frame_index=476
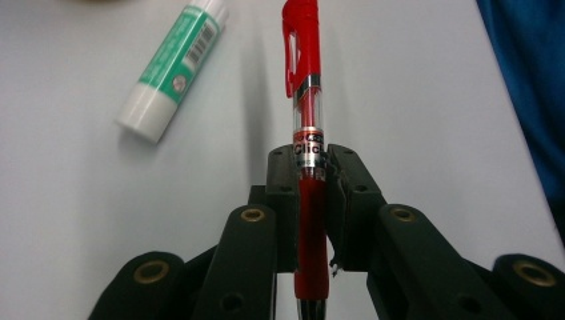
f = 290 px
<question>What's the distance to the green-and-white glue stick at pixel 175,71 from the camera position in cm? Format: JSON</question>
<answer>{"answer_cm": 16.3}</answer>
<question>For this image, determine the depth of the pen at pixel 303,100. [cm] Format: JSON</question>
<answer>{"answer_cm": 9.6}</answer>
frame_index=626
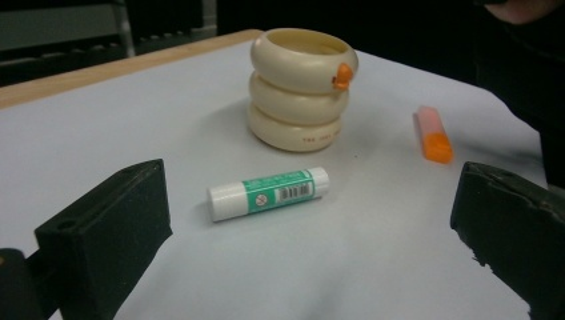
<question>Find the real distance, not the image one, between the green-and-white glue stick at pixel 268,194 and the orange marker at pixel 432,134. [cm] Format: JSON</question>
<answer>{"answer_cm": 22.6}</answer>
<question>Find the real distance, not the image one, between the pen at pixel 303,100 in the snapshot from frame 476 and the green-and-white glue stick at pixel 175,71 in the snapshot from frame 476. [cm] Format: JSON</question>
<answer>{"answer_cm": 10.0}</answer>
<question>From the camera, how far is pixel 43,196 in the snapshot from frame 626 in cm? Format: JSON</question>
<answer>{"answer_cm": 21.4}</answer>
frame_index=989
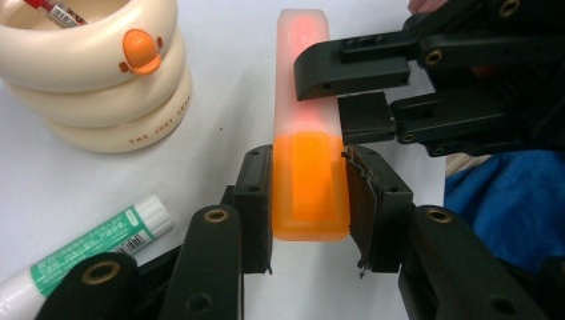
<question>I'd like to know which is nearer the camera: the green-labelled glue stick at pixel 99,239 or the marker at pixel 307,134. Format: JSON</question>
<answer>{"answer": "marker"}</answer>
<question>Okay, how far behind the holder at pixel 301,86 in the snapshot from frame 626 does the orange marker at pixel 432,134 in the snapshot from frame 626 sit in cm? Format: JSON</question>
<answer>{"answer_cm": 8.7}</answer>
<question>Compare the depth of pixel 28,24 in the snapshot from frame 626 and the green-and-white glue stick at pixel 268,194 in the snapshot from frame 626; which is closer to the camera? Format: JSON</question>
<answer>{"answer": "green-and-white glue stick at pixel 268,194 in the snapshot from frame 626"}</answer>
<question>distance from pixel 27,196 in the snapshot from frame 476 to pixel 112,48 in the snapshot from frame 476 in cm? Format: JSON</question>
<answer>{"answer_cm": 10.4}</answer>
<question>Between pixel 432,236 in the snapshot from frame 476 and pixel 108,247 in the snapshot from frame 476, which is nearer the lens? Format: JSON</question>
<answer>{"answer": "pixel 432,236 in the snapshot from frame 476"}</answer>
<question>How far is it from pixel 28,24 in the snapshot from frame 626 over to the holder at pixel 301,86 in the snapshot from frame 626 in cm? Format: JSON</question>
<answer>{"answer_cm": 165.7}</answer>
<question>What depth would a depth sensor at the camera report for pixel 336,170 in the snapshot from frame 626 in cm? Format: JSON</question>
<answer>{"answer_cm": 28.5}</answer>
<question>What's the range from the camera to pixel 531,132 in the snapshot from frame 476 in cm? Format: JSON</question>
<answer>{"answer_cm": 22.5}</answer>
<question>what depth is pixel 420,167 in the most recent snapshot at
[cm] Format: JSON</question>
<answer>{"answer_cm": 23.9}</answer>
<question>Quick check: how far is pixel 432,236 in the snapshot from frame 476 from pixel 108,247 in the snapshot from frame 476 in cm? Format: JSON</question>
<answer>{"answer_cm": 16.6}</answer>
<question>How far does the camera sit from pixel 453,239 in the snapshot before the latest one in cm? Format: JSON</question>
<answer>{"answer_cm": 23.3}</answer>
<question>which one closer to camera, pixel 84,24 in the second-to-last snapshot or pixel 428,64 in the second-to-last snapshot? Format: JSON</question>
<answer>{"answer": "pixel 428,64 in the second-to-last snapshot"}</answer>
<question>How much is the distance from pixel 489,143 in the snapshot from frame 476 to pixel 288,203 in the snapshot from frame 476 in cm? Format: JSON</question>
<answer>{"answer_cm": 17.3}</answer>
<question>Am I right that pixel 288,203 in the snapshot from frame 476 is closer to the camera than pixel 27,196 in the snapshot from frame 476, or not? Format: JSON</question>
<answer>{"answer": true}</answer>
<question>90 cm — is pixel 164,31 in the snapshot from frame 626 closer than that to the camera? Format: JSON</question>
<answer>{"answer": false}</answer>
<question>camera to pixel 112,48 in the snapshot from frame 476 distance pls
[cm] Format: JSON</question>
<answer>{"answer_cm": 19.0}</answer>
